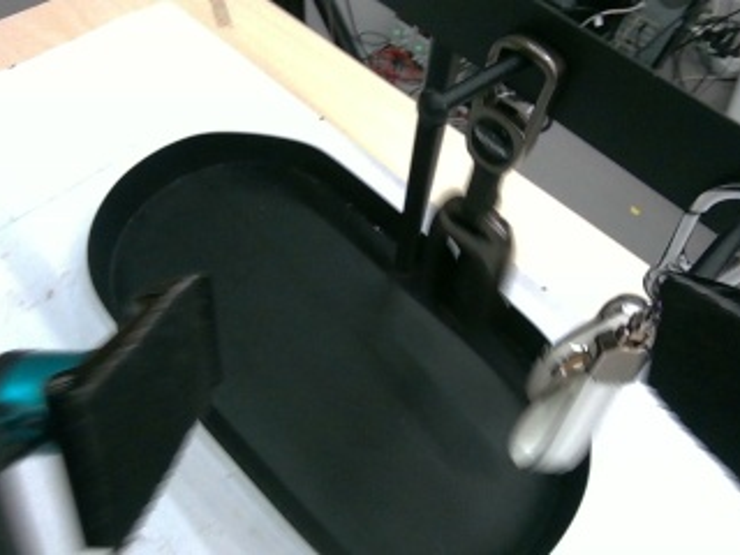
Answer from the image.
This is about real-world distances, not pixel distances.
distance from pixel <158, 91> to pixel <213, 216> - 0.127 m.
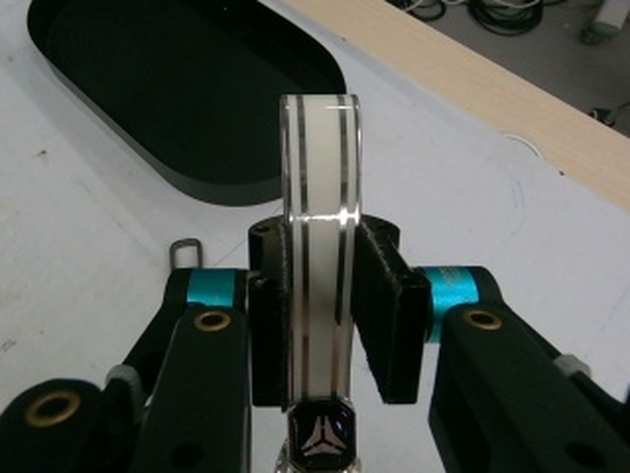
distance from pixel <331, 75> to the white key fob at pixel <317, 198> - 0.255 m.
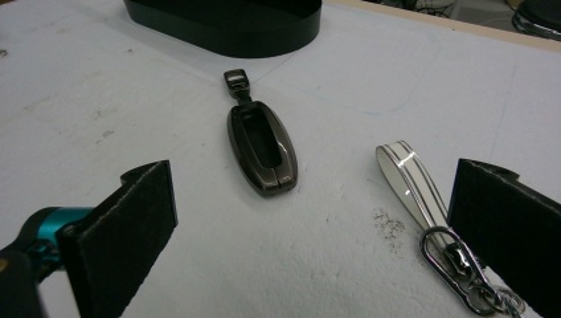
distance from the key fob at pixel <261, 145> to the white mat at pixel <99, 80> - 0.204 m.
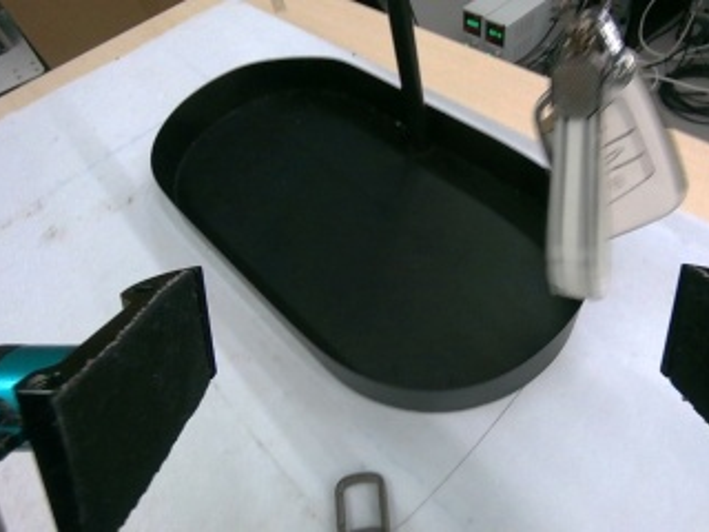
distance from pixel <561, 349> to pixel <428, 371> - 0.063 m.
